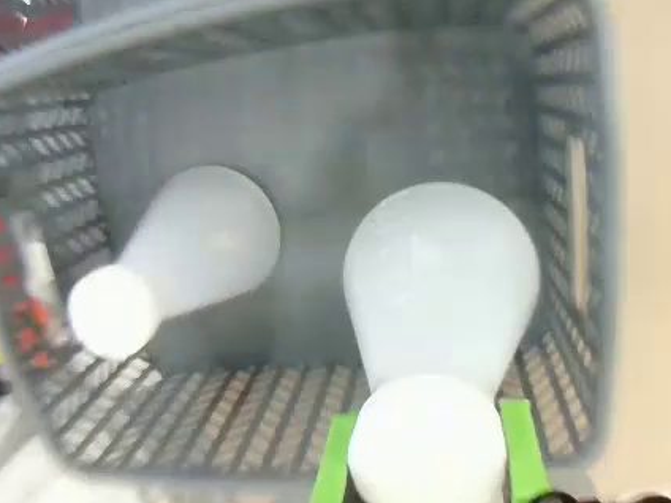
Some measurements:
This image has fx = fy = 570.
Prompt: Tell me the distance between the camera and point <253, 380>. (in inches) Number only.
Response: 14.8

Prompt: how far point <253, 380> from point <272, 489>
(in inches) Number only.
Response: 4.5

Prompt: How far does the camera sit from point <57, 90> (inches)? Number only.
Response: 11.5

Prompt: From this vantage point, how far off is point <272, 489> (inches)? Number only.
Response: 10.6

Prompt: Depth estimate for point <478, 214>, please. (in inches) Number only.
Response: 8.5

Prompt: how far apart point <478, 214> and point <393, 255>
(in inches) Number only.
Response: 1.7

Prompt: Which is the closer of the two, point <393, 255> or point <185, 429>?
Response: point <393, 255>

Prompt: Looking at this photo, what's the depth of point <8, 313> (inches)? Number only.
Response: 11.1

